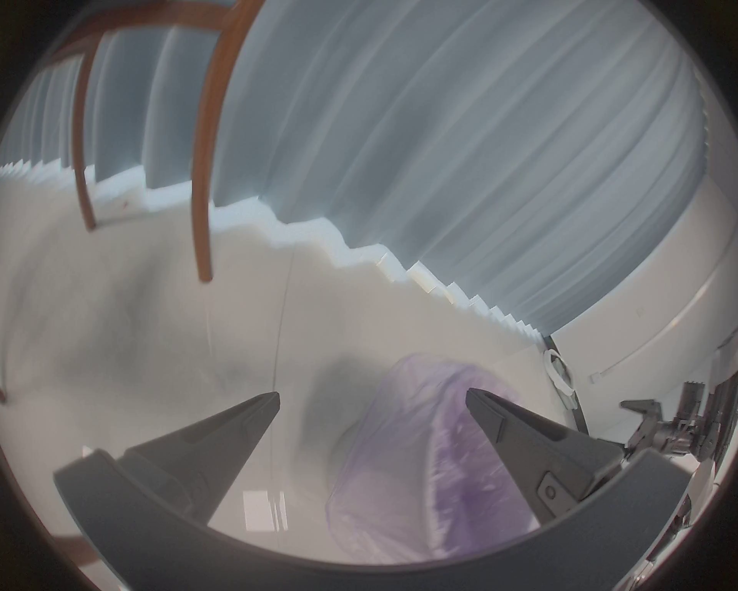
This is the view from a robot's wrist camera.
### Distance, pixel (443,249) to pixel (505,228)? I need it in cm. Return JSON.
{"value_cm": 23.5}

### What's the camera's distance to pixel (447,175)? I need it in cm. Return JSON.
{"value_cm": 49.2}

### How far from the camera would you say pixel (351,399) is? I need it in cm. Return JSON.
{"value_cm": 35.9}

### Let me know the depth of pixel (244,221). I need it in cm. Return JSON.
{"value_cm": 44.8}

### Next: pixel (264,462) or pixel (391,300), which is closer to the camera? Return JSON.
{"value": "pixel (264,462)"}

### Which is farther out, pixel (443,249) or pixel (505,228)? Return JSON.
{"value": "pixel (443,249)"}

